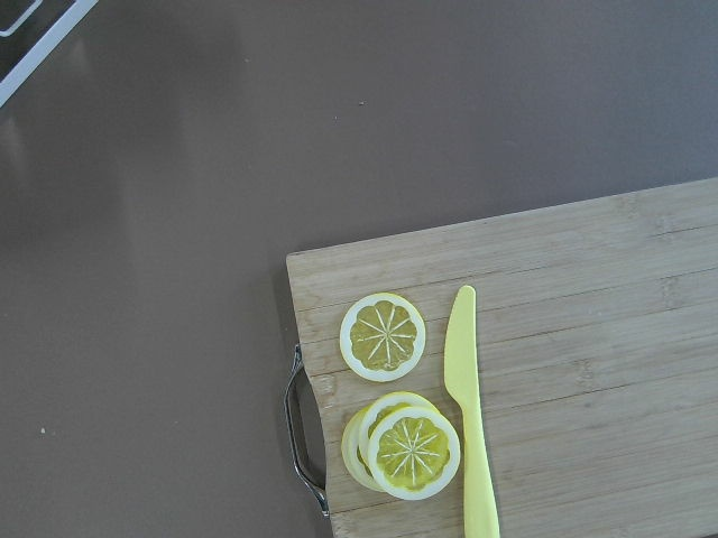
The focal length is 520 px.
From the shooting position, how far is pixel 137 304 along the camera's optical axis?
34.8 cm

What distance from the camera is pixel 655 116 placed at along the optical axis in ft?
1.230

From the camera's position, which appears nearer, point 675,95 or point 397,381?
point 397,381

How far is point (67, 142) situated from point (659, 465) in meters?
0.448

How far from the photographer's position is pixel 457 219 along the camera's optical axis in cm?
36.3

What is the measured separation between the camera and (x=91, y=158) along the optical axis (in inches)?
14.18

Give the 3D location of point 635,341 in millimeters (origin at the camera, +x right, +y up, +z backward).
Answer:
(180, -45, -340)

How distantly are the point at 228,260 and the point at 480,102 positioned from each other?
0.689 ft

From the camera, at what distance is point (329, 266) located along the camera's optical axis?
1.119ft

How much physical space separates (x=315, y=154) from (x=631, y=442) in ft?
0.923

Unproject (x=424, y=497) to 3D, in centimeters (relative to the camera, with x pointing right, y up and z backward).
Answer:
(3.8, -13.3, -30.9)

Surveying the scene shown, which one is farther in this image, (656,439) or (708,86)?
(708,86)

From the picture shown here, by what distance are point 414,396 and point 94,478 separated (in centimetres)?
21.1

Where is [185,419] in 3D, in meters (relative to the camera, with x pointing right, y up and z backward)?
(-0.113, -0.096, -0.340)

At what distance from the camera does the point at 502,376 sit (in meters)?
0.335

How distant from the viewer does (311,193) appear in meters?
0.362

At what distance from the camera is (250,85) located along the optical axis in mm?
370

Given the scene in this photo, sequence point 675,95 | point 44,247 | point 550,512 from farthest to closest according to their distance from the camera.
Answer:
point 675,95, point 44,247, point 550,512

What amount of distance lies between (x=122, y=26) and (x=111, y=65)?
3.0 centimetres

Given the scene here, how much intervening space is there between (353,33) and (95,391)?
30.4 centimetres

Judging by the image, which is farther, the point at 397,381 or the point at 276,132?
the point at 276,132

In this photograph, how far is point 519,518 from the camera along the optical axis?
32.4cm

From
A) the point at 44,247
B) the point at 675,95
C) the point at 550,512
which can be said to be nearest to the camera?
the point at 550,512
